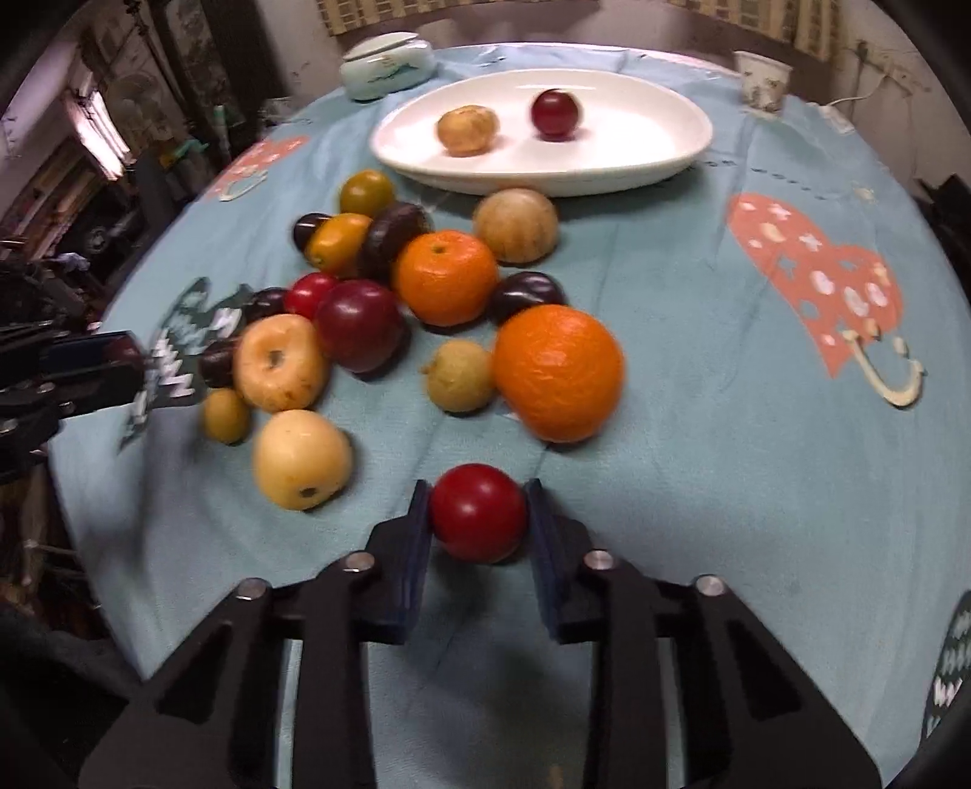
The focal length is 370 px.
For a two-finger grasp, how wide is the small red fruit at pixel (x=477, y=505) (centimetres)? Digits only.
2.8
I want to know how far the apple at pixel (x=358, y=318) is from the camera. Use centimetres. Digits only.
14.0
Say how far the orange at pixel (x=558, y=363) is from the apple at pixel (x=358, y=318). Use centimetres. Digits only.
8.1
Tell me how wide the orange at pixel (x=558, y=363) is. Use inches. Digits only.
1.5
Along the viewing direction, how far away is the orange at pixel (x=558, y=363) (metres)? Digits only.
0.105
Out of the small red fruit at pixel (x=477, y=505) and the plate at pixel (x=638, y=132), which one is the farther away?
plate
